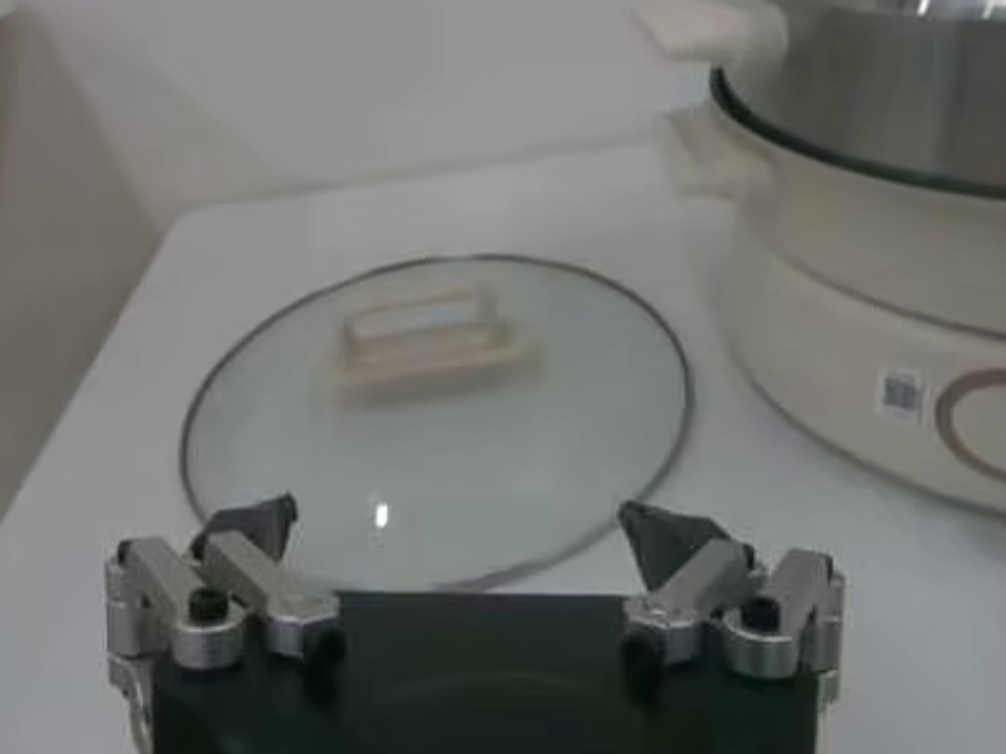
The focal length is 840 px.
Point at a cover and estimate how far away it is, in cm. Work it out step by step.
Location: (439, 421)
Edges: (182, 442), (687, 403)
Apparent size = sqrt((687 - 182)**2 + (442 - 403)**2) = 507 px
True size ~ 27.0 cm
Depth = focal length * true size / apparent size = 840 * 27.0 / 507 = 44.7 cm
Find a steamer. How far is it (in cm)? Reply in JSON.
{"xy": [999, 222], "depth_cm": 27.3}
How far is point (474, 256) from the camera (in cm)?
58.8
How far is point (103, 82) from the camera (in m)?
0.693
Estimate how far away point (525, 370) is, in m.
0.473
